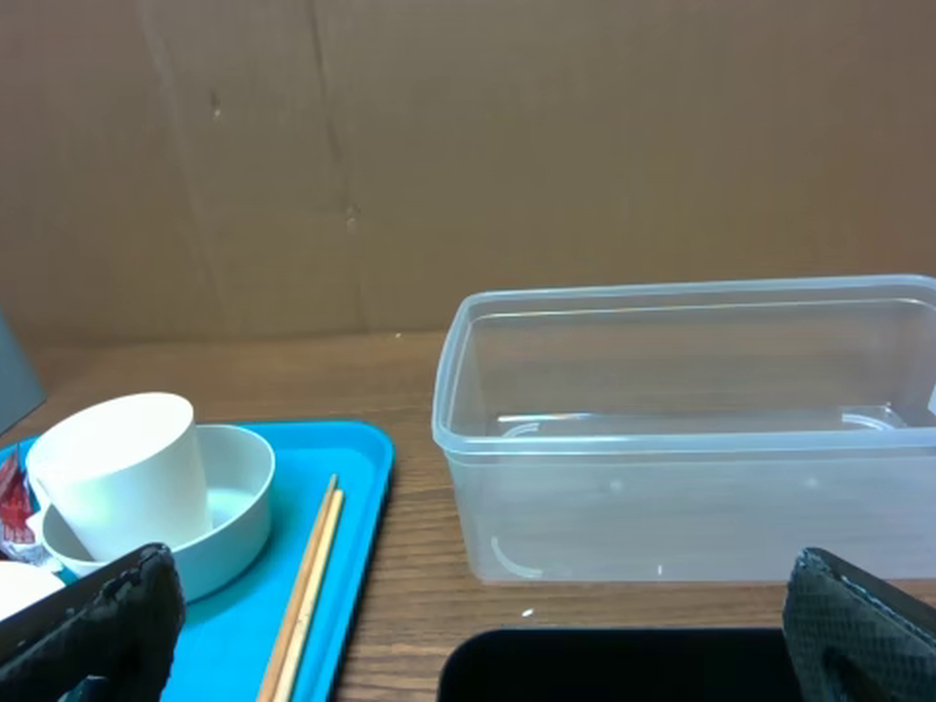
- If something is placed just right of the white cup at <116, 468> in the picture, is it on the side of the white cup at <116, 468> that faces the wooden chopstick at <318, 525>?
- yes
- A curtain drawn across the picture starting from the right side would cover which first, the white cup at <116, 468> or the wooden chopstick at <318, 525>?
- the wooden chopstick
